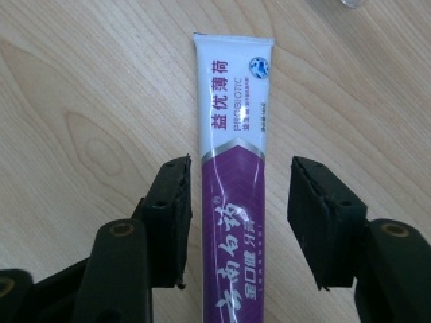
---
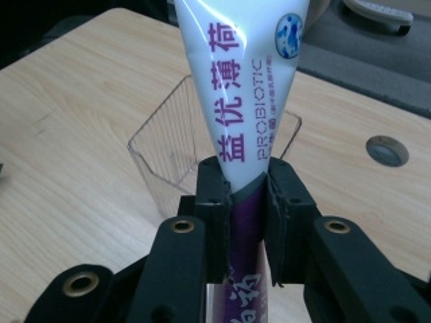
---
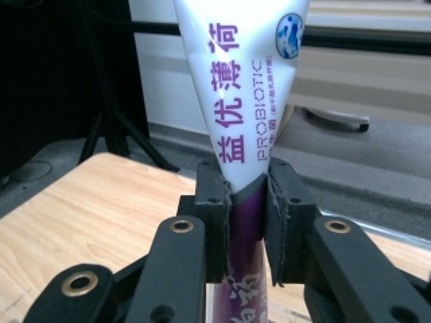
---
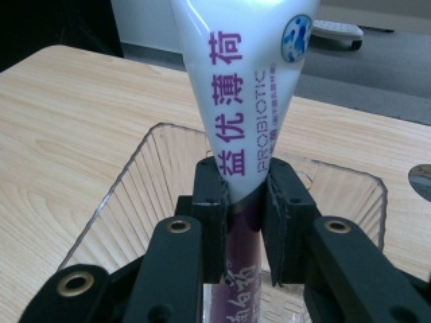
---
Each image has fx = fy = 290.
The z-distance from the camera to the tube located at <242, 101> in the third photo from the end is 7.7 centimetres.
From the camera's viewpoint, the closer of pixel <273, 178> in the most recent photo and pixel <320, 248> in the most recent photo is pixel <320, 248> in the most recent photo.
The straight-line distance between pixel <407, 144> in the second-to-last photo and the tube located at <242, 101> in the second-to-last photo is 181.3 centimetres.
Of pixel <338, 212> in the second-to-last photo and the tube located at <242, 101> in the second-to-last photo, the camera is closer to the tube located at <242, 101> in the second-to-last photo.
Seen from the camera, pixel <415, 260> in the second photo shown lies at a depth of 27.5 centimetres.
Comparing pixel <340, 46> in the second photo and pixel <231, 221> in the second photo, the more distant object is pixel <340, 46> in the second photo.
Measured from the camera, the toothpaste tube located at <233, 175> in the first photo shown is 14.6 centimetres away.
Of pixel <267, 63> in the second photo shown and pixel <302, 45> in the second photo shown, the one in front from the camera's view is pixel <267, 63> in the second photo shown.
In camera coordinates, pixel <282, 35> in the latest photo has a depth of 7.3 centimetres.
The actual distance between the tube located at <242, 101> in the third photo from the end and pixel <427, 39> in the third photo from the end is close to 190.5 centimetres.
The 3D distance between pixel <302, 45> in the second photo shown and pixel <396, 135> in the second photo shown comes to 127.3 centimetres.
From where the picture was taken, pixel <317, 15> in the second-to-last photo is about 104.4 centimetres away.
